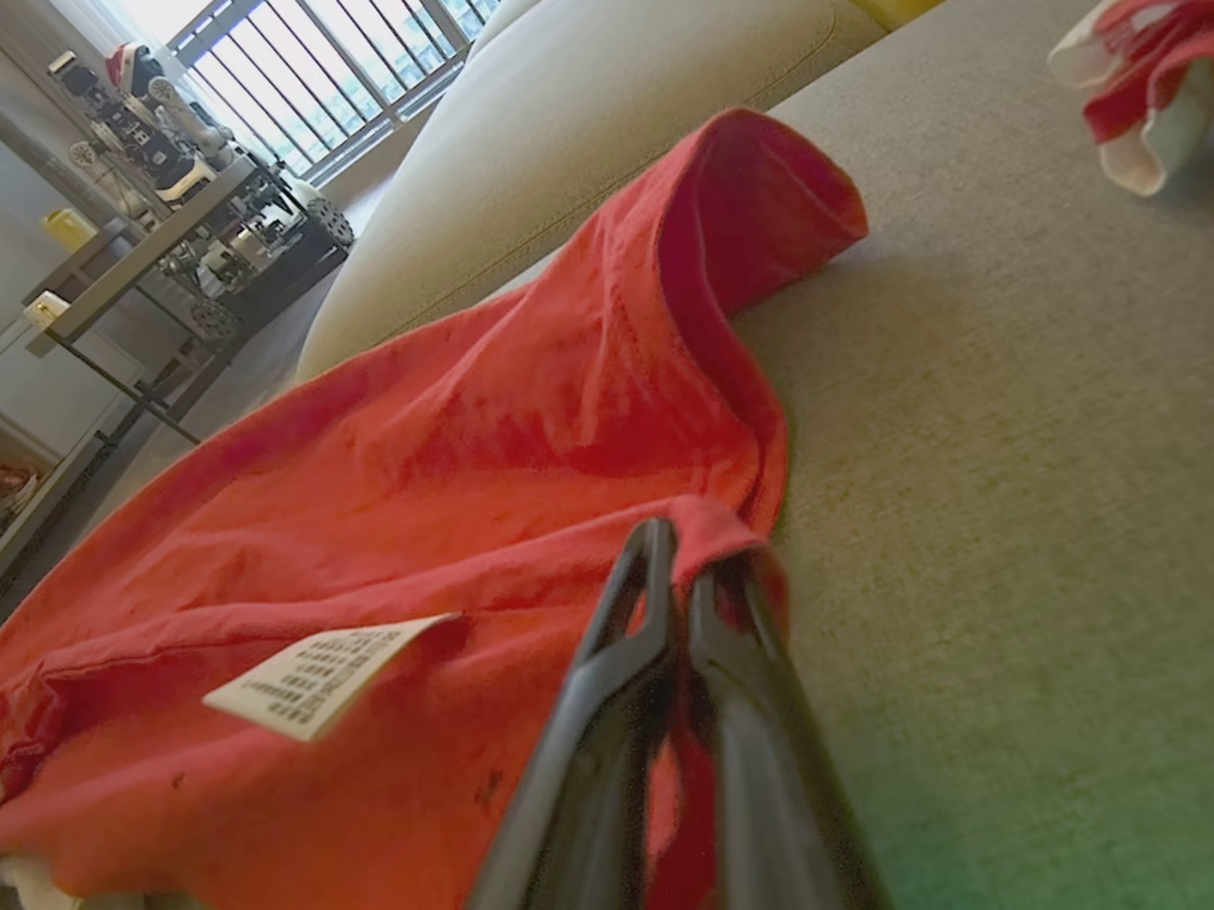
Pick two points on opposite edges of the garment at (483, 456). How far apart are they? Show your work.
Real size: about 22.3 cm
Edges: (138, 891), (756, 114)
Size in pixels = sqrt((756 - 138)^2 + (891 - 114)^2) = 993 px
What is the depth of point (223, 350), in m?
2.495
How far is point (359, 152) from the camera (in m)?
3.663
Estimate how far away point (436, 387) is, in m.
0.210
